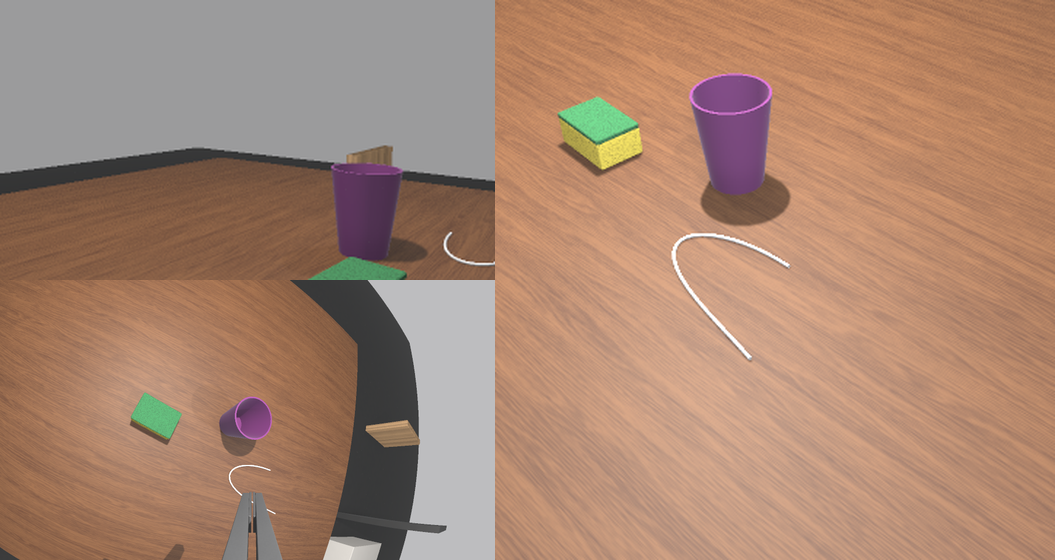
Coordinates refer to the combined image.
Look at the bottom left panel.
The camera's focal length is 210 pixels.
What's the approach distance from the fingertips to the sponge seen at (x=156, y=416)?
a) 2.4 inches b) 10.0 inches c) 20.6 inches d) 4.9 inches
b
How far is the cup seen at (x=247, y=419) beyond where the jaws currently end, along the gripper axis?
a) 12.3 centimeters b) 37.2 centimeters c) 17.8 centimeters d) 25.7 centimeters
b
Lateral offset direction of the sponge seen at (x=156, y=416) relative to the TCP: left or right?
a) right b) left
b
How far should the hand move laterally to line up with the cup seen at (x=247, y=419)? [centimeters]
1.0 centimeters left
